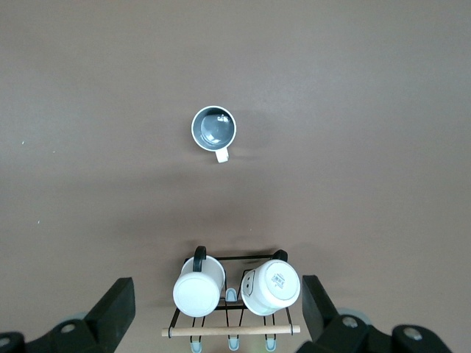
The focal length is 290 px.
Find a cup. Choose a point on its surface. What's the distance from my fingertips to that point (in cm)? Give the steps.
Where the fingertips would meet: pixel (218, 281), depth ≈ 16.4 cm
Cup: pixel (213, 125), depth ≈ 59.8 cm
Forward = object depth − fingertip depth = 59.8 − 16.4 = 43.4 cm
Right of the fingertips ≈ -3.9 cm
Down from the fingertips ≈ -16.9 cm
Distance = √(forward² + right² + down²) = √(43.4² + (-3.9)² + (-16.9)²) = 46.7 cm
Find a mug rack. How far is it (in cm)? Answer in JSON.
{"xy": [268, 330], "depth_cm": 52.4}
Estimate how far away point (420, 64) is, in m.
0.583
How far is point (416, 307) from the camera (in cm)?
68.3
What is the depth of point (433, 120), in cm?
60.3
